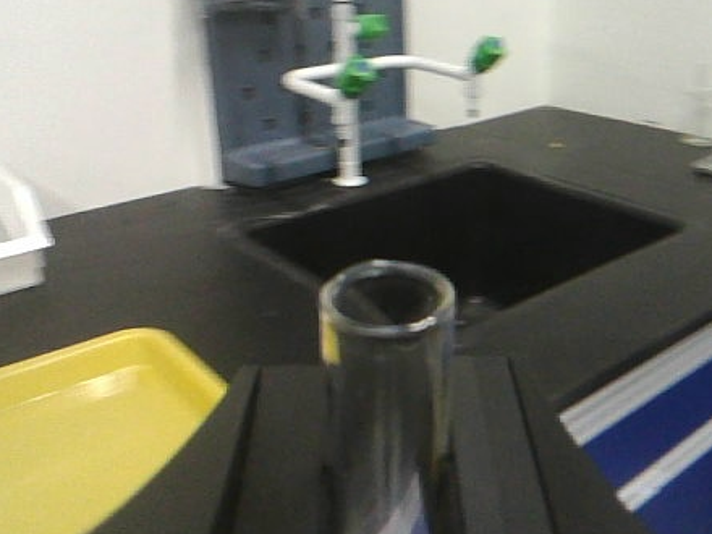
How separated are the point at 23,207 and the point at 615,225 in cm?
81.8

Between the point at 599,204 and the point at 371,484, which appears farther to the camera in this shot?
the point at 599,204

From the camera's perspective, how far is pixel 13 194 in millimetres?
956

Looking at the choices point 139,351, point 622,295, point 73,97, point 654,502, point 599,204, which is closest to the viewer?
point 139,351

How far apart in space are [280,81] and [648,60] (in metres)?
0.76

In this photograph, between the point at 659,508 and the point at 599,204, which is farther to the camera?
the point at 599,204

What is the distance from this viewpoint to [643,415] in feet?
2.99

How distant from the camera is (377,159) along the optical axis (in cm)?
139.7

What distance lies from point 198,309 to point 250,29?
535mm

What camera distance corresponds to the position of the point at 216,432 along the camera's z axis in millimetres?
101

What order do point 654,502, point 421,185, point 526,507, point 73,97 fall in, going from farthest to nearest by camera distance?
point 421,185, point 73,97, point 654,502, point 526,507

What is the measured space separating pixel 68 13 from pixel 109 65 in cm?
8.9

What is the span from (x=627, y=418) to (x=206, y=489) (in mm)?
873

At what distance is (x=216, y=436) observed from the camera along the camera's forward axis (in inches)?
3.98

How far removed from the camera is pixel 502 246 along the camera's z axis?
4.581ft

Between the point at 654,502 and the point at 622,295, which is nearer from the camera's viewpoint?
the point at 622,295

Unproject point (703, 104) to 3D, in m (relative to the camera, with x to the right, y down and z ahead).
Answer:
(0.644, -0.302, 1.452)

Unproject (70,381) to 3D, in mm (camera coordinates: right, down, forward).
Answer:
(-264, 105, 759)

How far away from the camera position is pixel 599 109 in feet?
5.53

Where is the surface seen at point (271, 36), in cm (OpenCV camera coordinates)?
(-13.6, -36.9, 126.0)

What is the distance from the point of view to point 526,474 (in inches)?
3.59

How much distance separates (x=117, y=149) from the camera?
1.19 meters

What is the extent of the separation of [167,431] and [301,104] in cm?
76.6
